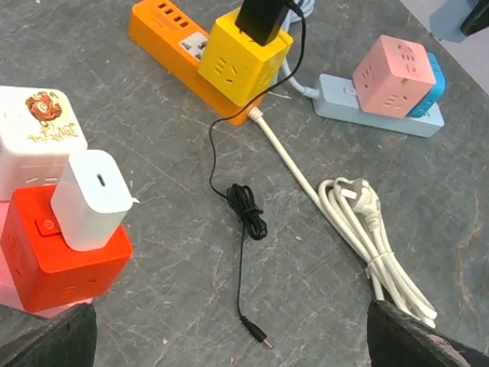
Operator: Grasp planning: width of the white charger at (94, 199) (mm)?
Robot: It's about 45mm across.
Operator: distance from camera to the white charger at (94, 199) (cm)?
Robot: About 24.9cm.
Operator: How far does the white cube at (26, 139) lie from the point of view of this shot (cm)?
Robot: Its depth is about 29.5cm.
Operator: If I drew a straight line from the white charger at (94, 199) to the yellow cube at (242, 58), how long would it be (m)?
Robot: roughly 0.240m
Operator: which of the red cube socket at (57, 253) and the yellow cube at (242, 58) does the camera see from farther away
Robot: The yellow cube.
